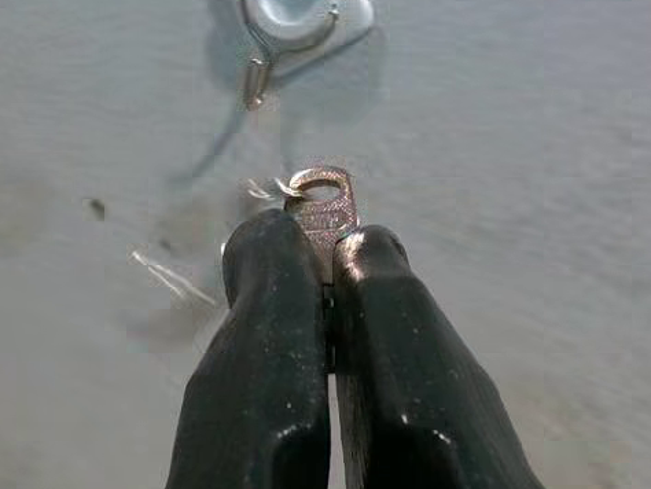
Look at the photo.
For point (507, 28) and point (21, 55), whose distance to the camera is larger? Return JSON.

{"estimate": "point (21, 55)"}

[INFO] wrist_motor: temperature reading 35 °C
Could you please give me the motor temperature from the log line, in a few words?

35 °C

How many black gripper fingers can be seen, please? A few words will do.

Two black fingers

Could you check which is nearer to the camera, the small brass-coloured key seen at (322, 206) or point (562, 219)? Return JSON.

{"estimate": "small brass-coloured key seen at (322, 206)"}

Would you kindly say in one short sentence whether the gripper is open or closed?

The gripper is closed on a small metal object.

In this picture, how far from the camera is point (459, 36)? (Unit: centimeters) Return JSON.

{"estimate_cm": 16.6}

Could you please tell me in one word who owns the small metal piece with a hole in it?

Unknown

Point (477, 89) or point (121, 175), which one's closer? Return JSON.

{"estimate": "point (477, 89)"}

